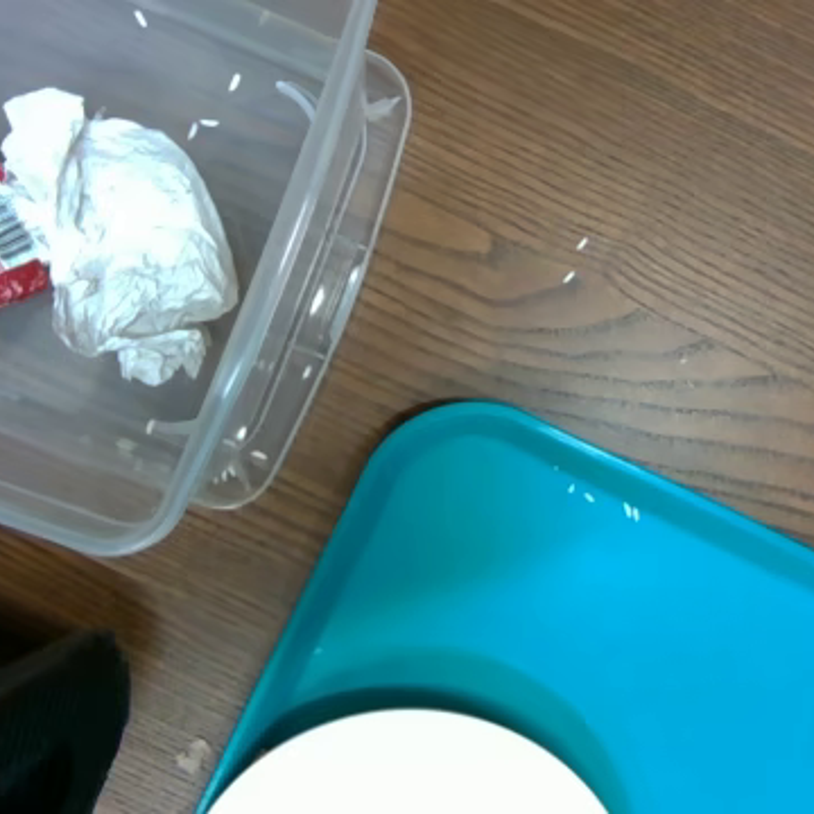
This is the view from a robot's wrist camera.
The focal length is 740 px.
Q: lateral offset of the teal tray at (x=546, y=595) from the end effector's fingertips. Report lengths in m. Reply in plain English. Should be 0.028 m right.
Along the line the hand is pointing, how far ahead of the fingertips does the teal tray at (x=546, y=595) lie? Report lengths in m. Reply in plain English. Roughly 0.170 m ahead of the tips.
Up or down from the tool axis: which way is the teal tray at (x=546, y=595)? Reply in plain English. Move the gripper down.
